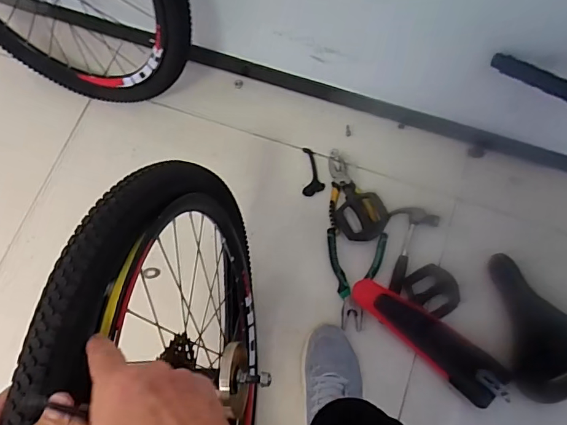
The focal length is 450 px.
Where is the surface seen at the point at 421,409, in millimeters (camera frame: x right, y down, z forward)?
(239, 340, 768)

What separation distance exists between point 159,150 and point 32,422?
27.12 inches

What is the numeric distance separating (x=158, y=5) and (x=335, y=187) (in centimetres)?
43.3

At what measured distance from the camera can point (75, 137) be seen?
3.015ft

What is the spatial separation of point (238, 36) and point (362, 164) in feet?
1.099

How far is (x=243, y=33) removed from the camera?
811 millimetres

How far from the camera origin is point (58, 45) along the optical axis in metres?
0.871

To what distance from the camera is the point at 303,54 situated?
2.663ft

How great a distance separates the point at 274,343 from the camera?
80.7 centimetres

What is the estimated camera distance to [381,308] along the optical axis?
0.777m

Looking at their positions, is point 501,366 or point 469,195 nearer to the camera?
point 501,366

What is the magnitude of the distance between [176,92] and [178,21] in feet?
0.763

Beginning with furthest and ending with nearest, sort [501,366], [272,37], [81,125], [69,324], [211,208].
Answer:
[81,125] → [272,37] → [501,366] → [211,208] → [69,324]

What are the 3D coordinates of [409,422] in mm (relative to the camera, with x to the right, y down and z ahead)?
(216, 360, 765)

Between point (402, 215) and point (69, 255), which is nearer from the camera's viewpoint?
point (69, 255)

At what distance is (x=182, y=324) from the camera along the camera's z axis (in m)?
0.552

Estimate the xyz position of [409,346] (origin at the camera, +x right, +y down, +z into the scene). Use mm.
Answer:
(218, 232, 769)

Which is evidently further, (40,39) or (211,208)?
(40,39)

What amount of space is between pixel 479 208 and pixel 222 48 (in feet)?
1.832

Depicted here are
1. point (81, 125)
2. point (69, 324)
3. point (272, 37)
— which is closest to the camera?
point (69, 324)

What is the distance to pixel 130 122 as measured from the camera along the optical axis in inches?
36.43

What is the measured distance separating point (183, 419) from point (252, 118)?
733 mm

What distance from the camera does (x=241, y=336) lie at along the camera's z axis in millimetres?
745
